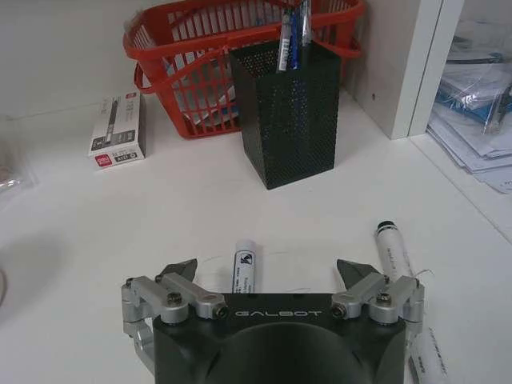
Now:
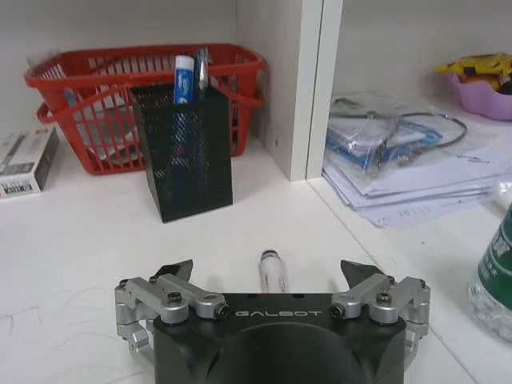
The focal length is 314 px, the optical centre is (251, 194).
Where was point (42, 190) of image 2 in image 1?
[145, 156]
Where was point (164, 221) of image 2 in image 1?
[268, 188]
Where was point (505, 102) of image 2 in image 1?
out of view
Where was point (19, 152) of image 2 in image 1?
[118, 119]
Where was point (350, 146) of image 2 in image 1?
[466, 98]
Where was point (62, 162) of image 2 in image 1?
[154, 124]
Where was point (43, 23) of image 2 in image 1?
out of view
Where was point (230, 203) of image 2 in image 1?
[332, 167]
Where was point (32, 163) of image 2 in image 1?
[133, 131]
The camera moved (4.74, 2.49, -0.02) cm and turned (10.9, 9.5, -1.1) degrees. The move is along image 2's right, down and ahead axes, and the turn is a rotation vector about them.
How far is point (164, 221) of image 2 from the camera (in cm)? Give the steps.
In image 1: (268, 188)
Lens distortion: small
Without the rotation = (268, 188) rotated by (-10.9, -9.5, 1.1) degrees = (215, 248)
Parallax in x = 215 - 164 = 51 px
Pixels from centre = 215 - 251 = -36 px
Depth = (focal length · move right - pixels from centre · move ahead) / parallax = (314 · 4.74 - (-36) · (-0.02)) / 51 = (1488.36 - 0.72) / 51 = 1487.64 / 51 = 29.2 cm
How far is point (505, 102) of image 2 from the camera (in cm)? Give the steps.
In image 1: out of view, so can't triangulate
Depth by eye ≈ 47.7 cm
